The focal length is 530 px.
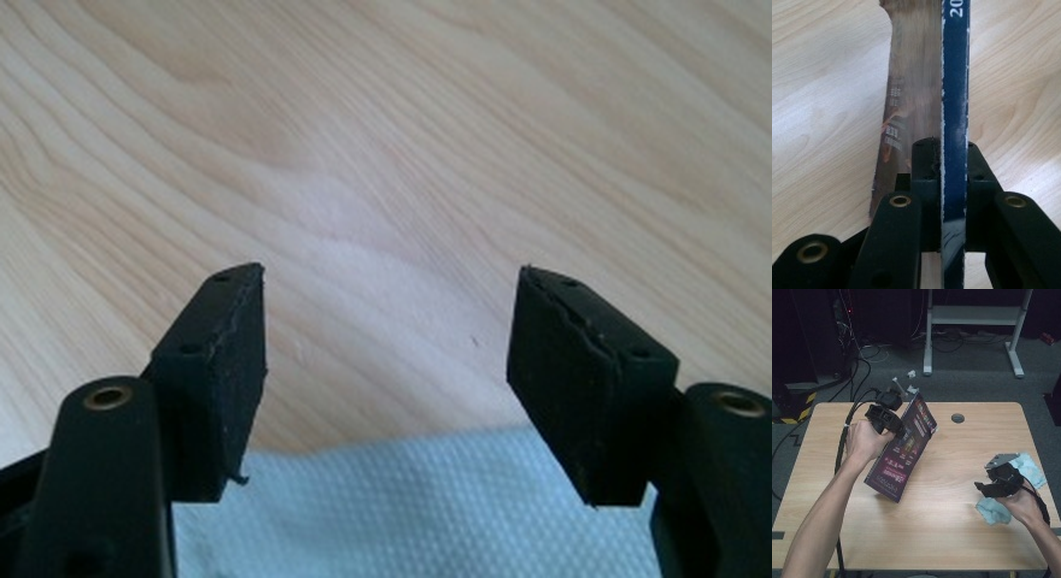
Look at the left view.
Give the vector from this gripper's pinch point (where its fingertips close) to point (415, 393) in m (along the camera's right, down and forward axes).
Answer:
(0.009, 0.024, 0.052)

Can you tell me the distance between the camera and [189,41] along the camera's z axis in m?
0.19

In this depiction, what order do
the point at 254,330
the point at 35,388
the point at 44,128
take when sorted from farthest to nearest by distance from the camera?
the point at 44,128
the point at 35,388
the point at 254,330

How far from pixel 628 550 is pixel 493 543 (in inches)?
1.55

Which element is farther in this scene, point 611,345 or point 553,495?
point 553,495

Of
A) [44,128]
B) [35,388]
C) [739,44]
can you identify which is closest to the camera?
[35,388]

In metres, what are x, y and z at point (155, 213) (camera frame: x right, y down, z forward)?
(-0.077, -0.025, 0.168)

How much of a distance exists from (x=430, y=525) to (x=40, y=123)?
0.18 m

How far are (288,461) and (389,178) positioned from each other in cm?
10.2

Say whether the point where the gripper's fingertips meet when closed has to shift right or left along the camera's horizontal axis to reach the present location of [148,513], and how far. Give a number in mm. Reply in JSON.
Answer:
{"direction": "left", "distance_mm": 24}

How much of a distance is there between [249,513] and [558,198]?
15.1 centimetres

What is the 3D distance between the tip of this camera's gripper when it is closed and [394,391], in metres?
0.06

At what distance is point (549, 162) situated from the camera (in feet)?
0.67

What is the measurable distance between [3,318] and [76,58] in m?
0.10

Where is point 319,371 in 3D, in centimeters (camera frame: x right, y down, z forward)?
(-2.1, 2.6, 16.1)

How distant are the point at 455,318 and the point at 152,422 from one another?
124mm

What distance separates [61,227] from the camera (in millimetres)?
161

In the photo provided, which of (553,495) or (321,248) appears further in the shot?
(321,248)

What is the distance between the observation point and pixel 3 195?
16.0 cm

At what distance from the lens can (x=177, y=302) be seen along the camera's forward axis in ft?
0.53

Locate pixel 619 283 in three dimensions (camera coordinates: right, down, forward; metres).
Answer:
(0.082, -0.002, 0.192)

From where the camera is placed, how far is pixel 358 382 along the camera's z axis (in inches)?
6.41

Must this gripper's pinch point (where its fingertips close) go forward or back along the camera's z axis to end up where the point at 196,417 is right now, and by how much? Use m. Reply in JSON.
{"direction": "back", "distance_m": 0.041}

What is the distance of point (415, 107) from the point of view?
20.2 cm

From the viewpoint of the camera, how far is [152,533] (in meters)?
0.05

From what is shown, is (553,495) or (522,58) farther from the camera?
(522,58)

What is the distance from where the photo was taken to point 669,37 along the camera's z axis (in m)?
0.24
